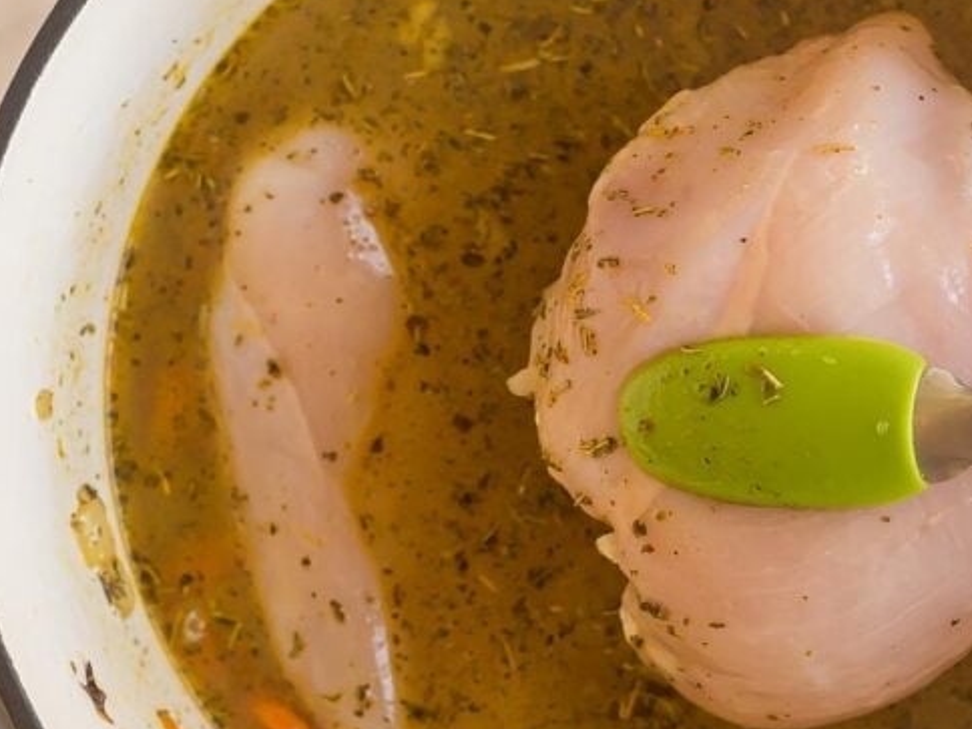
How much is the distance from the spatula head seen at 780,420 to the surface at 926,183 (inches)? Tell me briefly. ~2 inches
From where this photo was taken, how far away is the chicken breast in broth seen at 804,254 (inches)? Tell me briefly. Approximately 21 inches.
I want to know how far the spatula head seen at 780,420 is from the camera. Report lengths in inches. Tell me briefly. Roughly 20 inches from the viewpoint.
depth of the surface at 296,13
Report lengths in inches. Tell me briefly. I'd say 22 inches.
